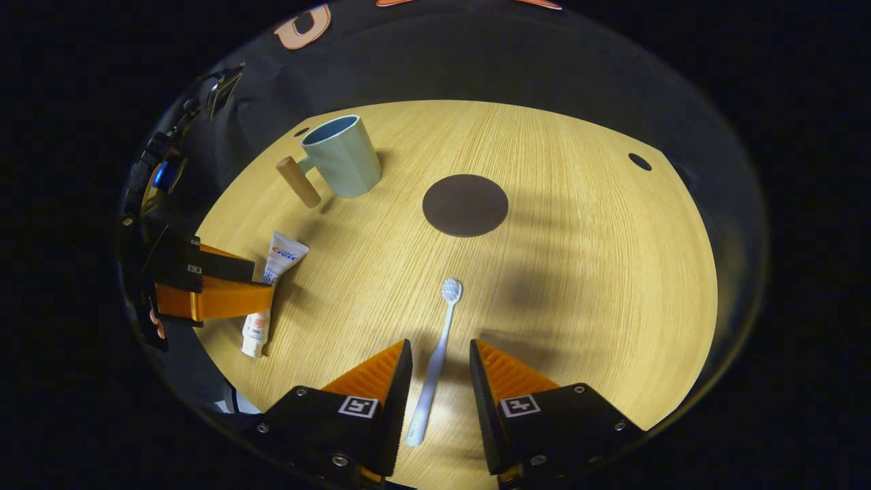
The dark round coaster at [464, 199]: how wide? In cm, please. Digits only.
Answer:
8.7
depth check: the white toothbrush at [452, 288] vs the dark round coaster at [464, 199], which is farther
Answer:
dark round coaster
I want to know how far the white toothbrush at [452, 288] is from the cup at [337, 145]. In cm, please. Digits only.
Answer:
18.7
